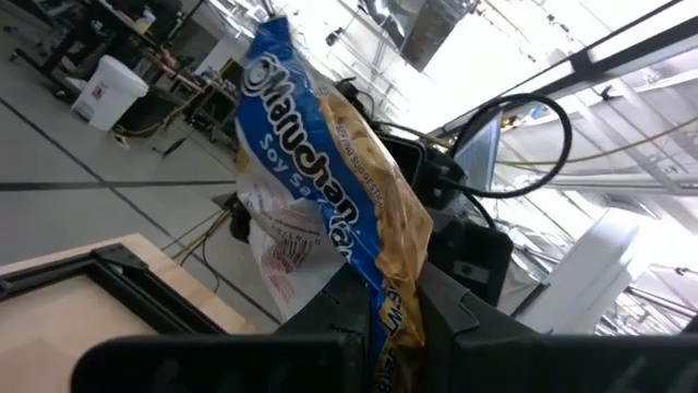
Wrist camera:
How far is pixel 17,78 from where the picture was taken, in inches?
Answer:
125.3 in.
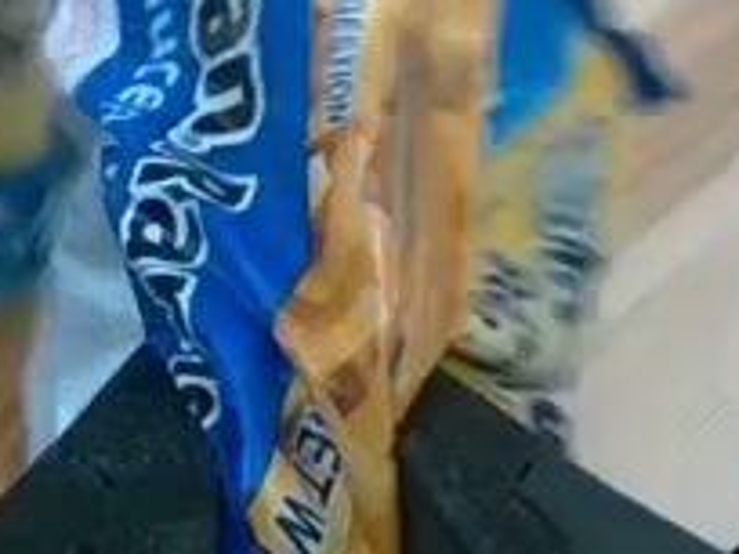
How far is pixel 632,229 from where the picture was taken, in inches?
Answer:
9.5 in.
